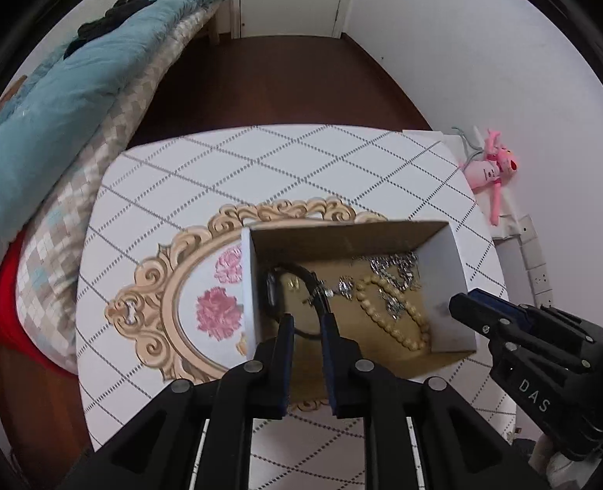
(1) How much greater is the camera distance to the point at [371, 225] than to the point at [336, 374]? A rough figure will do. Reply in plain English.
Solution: 10 cm behind.
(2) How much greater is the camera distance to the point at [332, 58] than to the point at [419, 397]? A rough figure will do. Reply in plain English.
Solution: 124 cm behind.
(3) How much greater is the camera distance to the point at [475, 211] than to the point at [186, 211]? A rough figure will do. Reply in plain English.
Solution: 5 cm behind.
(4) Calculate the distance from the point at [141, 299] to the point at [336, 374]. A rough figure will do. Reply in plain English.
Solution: Straight line: 21 cm.
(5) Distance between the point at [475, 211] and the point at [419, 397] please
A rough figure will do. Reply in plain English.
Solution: About 33 cm apart.
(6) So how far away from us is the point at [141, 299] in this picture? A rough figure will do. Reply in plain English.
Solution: 20 cm, roughly.
